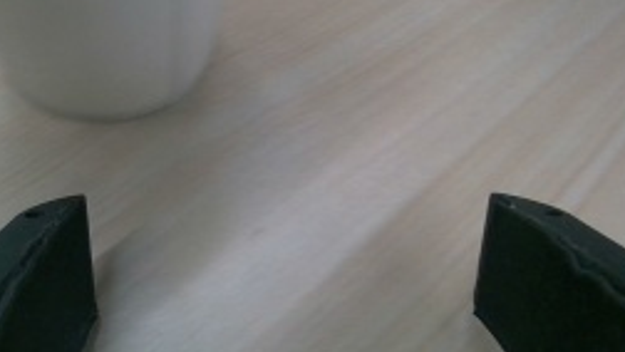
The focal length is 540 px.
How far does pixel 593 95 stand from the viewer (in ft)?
0.51

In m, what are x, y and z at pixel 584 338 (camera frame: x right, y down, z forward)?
(0.035, 0.021, 0.075)

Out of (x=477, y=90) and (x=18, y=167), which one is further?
(x=477, y=90)

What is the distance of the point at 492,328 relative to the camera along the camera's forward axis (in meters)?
0.11

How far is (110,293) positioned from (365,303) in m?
0.05

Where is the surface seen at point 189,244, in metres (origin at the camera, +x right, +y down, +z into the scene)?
(-0.026, 0.015, 0.112)

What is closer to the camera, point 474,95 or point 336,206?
point 336,206

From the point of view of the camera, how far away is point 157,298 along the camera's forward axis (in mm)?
105

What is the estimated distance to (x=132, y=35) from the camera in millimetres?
101

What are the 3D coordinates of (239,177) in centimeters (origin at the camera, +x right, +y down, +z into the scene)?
(-1.7, 0.0, 12.2)

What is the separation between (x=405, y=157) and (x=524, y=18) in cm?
6.6

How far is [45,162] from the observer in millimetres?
114

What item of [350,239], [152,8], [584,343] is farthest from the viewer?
[350,239]

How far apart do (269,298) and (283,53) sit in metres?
0.07

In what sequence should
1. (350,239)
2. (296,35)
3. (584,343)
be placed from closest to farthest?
(584,343)
(350,239)
(296,35)

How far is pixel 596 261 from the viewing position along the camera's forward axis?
0.07 m

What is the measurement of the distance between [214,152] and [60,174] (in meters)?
0.04

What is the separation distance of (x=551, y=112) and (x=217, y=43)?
0.293 feet

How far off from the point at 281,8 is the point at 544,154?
78 mm

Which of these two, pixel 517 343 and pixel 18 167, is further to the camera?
pixel 18 167

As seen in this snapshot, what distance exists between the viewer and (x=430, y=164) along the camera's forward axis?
0.442 feet

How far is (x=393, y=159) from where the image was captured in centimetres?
13.3

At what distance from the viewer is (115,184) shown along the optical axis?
11.5 cm
